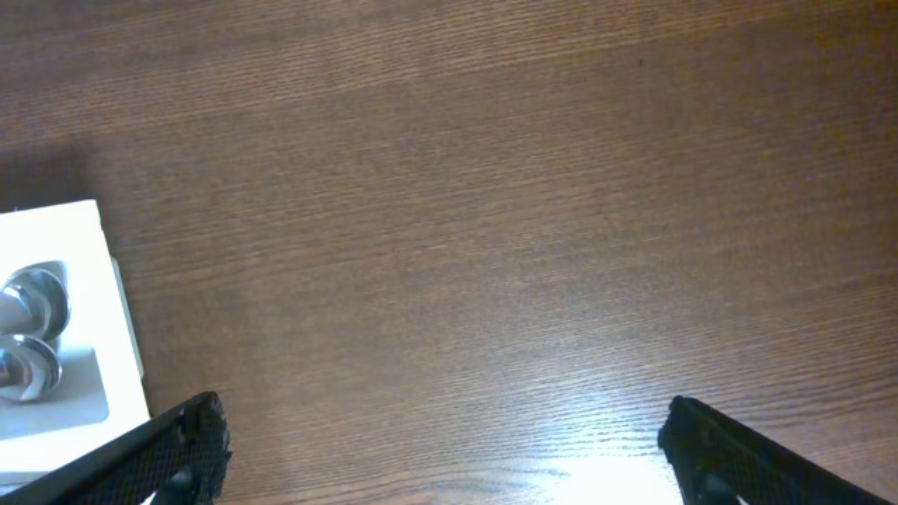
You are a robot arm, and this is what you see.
<question>In this image, how far are the gripper's fingertips from the metal utensil at pixel 30,359? (in millimetres) Reply in plain English.</question>
<answer>It's 276 mm.</answer>
